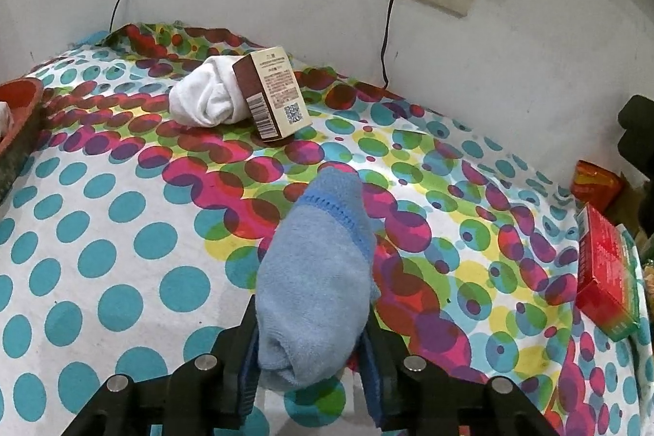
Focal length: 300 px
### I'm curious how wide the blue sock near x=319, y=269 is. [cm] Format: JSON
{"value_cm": 3.5}

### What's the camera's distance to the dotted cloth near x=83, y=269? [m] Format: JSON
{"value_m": 0.122}

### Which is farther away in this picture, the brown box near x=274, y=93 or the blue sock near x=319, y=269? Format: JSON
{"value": "brown box"}

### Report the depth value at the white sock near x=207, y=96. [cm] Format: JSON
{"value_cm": 18.6}

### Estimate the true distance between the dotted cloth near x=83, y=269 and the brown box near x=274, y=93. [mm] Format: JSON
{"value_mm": 152}

